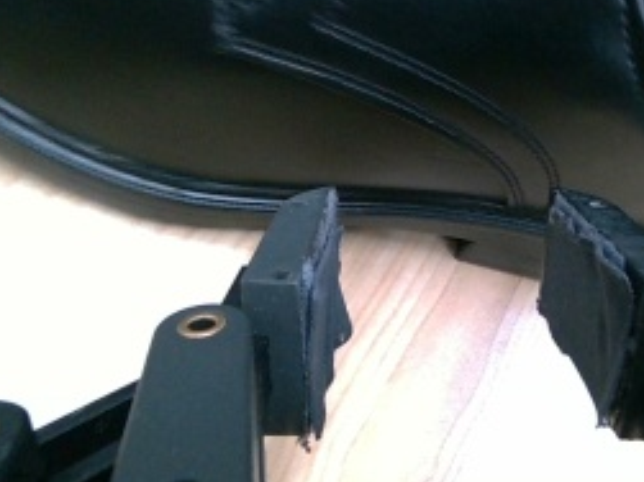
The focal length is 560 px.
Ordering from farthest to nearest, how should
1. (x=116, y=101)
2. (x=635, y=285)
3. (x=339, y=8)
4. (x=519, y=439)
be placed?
(x=519, y=439) → (x=116, y=101) → (x=339, y=8) → (x=635, y=285)

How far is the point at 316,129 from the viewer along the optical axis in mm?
122

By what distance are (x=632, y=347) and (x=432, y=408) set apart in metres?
0.083

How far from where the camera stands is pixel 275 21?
106mm

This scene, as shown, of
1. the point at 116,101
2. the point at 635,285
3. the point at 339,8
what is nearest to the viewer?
the point at 635,285

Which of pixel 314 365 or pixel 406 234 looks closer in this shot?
pixel 314 365

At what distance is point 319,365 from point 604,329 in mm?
44

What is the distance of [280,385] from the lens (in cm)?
8.1

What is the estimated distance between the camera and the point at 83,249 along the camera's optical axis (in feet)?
0.478

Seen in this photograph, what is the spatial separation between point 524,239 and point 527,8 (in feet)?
0.206

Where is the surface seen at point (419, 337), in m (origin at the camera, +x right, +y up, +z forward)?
(0.028, -0.027, 0.155)

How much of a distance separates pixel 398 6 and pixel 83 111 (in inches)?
2.99

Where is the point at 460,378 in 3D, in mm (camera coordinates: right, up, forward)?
(39, -38, 153)

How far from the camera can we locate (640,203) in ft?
0.375

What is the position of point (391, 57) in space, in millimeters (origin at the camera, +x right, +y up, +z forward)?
(14, 35, 106)

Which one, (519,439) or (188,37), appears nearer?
(188,37)

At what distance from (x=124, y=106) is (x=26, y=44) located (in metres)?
0.022

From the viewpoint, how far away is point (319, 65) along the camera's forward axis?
110mm

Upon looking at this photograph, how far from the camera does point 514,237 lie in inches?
5.41

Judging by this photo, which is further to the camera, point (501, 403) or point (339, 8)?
point (501, 403)

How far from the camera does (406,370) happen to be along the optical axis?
0.494ft

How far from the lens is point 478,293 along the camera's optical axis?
16.3 centimetres

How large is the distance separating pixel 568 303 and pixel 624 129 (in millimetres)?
39
